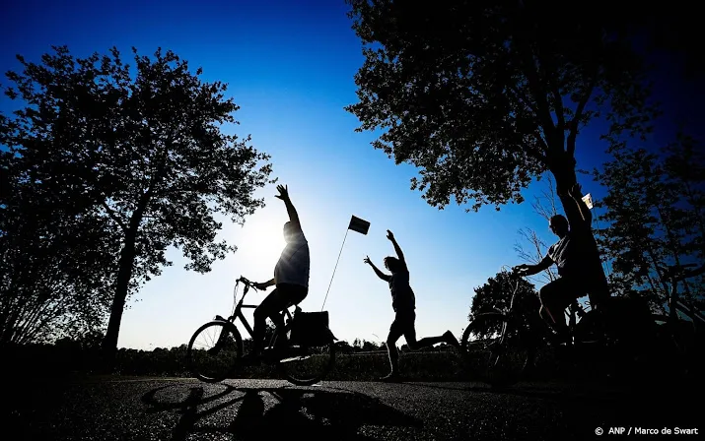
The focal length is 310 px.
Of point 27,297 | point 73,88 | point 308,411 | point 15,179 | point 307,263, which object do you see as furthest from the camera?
point 73,88

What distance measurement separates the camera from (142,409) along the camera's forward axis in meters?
3.11

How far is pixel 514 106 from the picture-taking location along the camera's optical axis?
45.5 feet

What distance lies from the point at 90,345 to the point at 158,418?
49.2ft

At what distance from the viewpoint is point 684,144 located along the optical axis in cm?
1309

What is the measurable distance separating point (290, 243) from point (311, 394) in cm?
232

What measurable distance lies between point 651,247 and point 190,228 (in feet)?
80.0

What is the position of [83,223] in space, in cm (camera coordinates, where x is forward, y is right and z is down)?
(1363, -1195, 15)

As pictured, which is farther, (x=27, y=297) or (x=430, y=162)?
(x=430, y=162)

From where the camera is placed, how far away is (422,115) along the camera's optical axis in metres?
14.0

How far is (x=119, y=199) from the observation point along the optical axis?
15000 mm

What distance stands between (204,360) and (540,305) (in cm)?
1107

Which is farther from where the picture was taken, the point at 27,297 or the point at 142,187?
the point at 142,187

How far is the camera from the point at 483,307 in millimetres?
45812

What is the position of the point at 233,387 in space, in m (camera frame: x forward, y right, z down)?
(4.95, -1.92, 2.69)

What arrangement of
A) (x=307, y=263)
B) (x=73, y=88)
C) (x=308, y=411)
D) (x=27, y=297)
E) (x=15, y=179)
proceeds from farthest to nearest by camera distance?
(x=73, y=88) → (x=15, y=179) → (x=27, y=297) → (x=307, y=263) → (x=308, y=411)

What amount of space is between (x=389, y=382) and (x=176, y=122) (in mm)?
16759

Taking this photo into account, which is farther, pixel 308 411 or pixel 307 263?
pixel 307 263

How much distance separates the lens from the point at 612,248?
1731cm

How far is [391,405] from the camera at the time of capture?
3.49 meters

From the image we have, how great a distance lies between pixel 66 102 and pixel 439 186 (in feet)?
57.1

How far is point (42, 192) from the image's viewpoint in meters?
12.1

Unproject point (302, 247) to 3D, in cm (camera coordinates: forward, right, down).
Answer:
(527, -86, 47)
